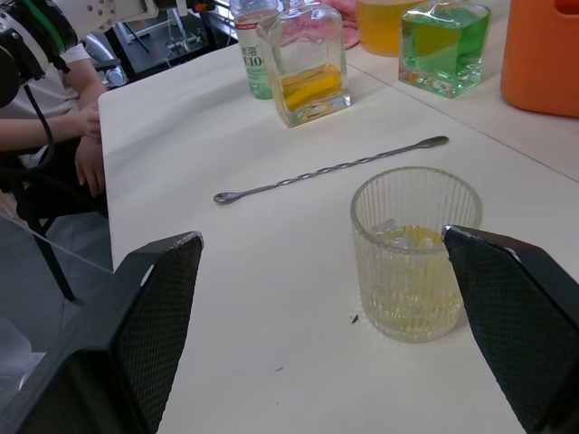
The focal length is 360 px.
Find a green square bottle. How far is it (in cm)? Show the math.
Pixel: (443, 32)
Edges: (401, 40), (481, 53)
Apparent size = sqrt((481 - 401)**2 + (53 - 40)**2) = 81 px
Physical size ~ 9.3 cm
Distance = focal length * physical size / apparent size = 360 * 9.3 / 81 = 41.3 cm
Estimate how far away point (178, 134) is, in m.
0.491
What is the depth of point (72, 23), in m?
0.384
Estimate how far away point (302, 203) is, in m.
0.336
